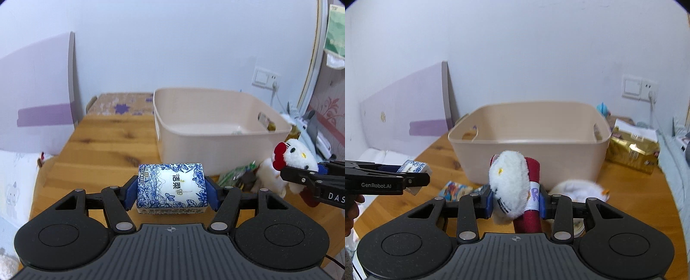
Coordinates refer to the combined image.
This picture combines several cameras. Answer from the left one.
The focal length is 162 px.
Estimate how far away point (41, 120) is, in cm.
54.3
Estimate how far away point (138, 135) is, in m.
0.416
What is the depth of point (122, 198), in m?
0.101
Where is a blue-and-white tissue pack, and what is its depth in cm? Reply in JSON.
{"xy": [173, 188], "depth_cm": 13.4}
